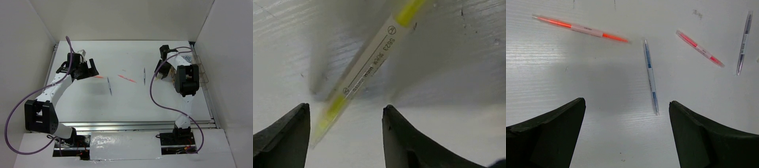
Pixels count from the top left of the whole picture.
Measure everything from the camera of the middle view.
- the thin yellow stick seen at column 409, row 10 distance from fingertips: 6.2 cm.
